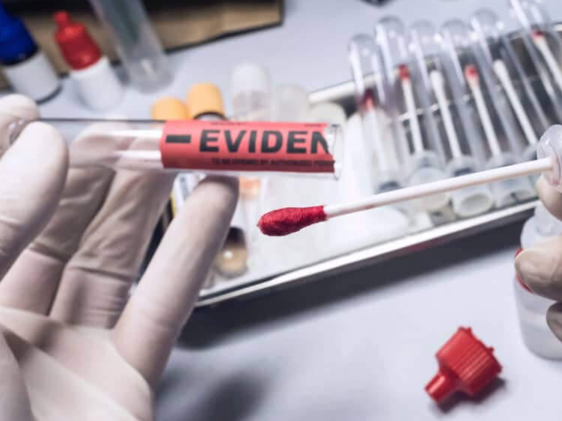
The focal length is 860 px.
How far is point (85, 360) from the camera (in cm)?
34.8
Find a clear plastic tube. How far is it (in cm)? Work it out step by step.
Position in the image: (200, 146)
Edge pixels: (7, 137), (340, 151)
Apparent size = √((340 - 7)² + (151 - 137)²) = 333 px
Physical size ≈ 13.9 cm
Distance from the camera = focal length × physical size / apparent size = 860 × 13.9 / 333 = 35.9 cm
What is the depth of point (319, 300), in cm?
40.8
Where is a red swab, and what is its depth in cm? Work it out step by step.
Position in the image: (391, 197)
Edge pixels: (258, 224), (552, 162)
Apparent size = √((552 - 258)² + (224 - 162)²) = 300 px
Physical size ≈ 10.0 cm
Distance from the camera = focal length × physical size / apparent size = 860 × 10.0 / 300 = 28.7 cm
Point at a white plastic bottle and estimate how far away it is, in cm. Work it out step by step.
Position in the image: (533, 301)
Edge pixels: (539, 203), (542, 357)
Apparent size = √((542 - 539)² + (357 - 203)²) = 154 px
Physical size ≈ 6.5 cm
Distance from the camera = focal length × physical size / apparent size = 860 × 6.5 / 154 = 36.3 cm
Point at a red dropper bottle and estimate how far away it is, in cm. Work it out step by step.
Position in the image: (87, 63)
Edge pixels: (57, 12), (111, 106)
Apparent size = √((111 - 57)² + (106 - 12)²) = 108 px
Physical size ≈ 6.7 cm
Distance from the camera = focal length × physical size / apparent size = 860 × 6.7 / 108 = 53.4 cm
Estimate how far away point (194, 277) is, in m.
0.36
